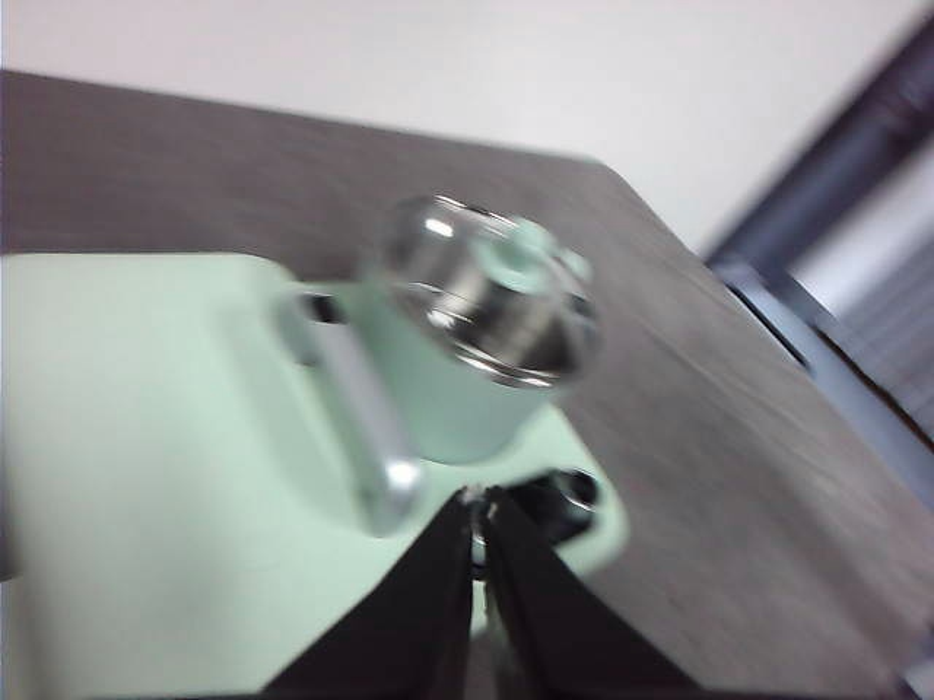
How far forward along the gripper's axis does the steamer at pixel x=467, y=385 sit relative to the gripper's fingertips?
[A] 32.8 cm [B] 23.3 cm
B
Sideways, where's the steamer at pixel x=467, y=385 compared to the fingertips?
0.7 cm to the left.
